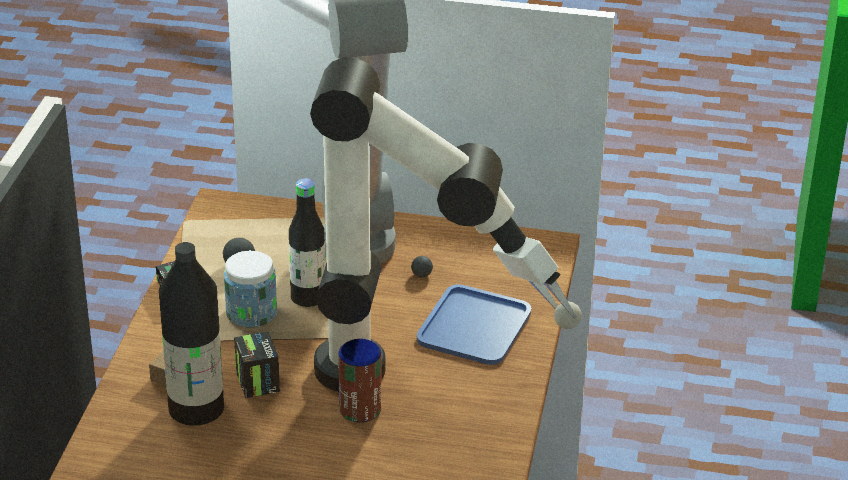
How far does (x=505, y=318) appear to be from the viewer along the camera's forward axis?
3.220 metres

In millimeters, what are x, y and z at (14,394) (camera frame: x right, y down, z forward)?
(-732, 276, 3421)

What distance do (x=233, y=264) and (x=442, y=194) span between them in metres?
0.491

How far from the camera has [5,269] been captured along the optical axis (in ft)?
10.831

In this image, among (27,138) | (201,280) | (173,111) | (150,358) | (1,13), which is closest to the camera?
(201,280)

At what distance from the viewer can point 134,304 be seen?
4656 millimetres

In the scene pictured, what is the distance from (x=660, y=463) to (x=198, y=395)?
1551mm

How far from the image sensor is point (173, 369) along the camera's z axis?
9.634 ft

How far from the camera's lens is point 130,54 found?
563.6 cm

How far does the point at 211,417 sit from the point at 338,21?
2.127 feet

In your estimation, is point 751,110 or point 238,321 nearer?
point 238,321

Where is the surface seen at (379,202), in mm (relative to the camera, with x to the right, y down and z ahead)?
(-76, -64, 3283)

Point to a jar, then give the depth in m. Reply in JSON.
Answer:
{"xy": [250, 289], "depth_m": 3.138}

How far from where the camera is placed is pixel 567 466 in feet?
13.472

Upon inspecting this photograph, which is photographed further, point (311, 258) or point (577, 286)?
point (577, 286)

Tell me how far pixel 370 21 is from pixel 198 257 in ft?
2.025

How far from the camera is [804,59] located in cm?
566.8

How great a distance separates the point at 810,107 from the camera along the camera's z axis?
544.8cm
